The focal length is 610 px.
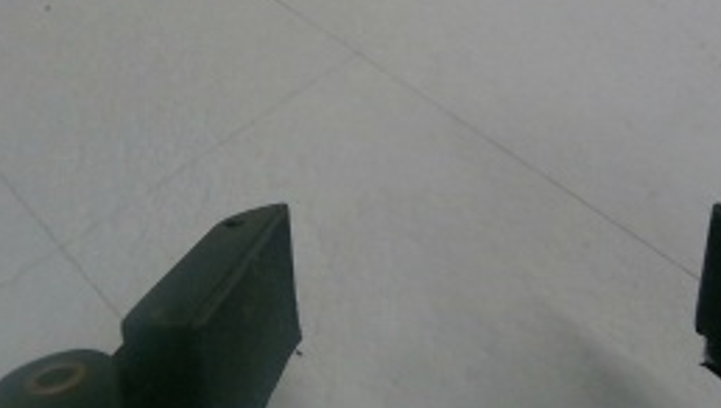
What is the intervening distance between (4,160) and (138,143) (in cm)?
3.3

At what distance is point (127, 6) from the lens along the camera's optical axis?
0.204 metres

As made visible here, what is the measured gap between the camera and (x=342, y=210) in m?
0.151

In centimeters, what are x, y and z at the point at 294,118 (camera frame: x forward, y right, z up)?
(17.0, -1.7, 2.3)

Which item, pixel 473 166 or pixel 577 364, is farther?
pixel 473 166

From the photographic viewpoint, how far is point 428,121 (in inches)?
6.51

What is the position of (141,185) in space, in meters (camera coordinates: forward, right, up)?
(0.161, -0.054, 0.005)

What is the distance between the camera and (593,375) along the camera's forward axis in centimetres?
12.1

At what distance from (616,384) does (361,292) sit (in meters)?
0.058

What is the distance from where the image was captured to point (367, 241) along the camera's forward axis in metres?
0.145

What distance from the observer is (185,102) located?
17.7 centimetres

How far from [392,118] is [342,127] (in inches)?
0.54

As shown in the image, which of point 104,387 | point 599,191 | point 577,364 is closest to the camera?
point 104,387

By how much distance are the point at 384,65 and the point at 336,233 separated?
2.31 inches

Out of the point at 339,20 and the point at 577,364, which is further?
the point at 339,20

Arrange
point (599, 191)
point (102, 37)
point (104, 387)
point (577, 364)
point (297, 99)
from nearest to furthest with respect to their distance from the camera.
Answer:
point (104, 387), point (577, 364), point (599, 191), point (297, 99), point (102, 37)

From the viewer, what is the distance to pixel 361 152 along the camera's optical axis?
0.161 m

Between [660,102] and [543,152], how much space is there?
4.0 cm

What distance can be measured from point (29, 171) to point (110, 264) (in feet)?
0.129

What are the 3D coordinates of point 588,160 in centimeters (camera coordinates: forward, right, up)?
(15.3, 6.0, 1.1)

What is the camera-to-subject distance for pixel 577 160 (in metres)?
0.153

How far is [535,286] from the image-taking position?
134 mm
